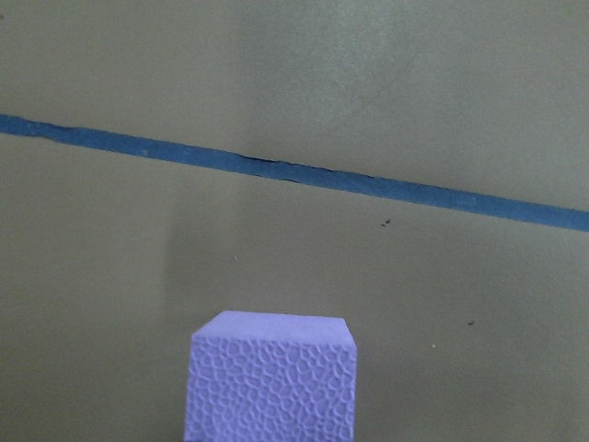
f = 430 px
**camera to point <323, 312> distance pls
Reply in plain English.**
The distance from the camera to point <323, 312> is 8.4 in.

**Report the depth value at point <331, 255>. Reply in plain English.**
The range from the camera to point <331, 255> is 8.5 in.

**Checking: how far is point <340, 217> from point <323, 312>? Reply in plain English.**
Straight-line distance, point <340, 217> to point <323, 312>: 1.9 in.

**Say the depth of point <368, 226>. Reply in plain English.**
The depth of point <368, 226> is 8.5 in.

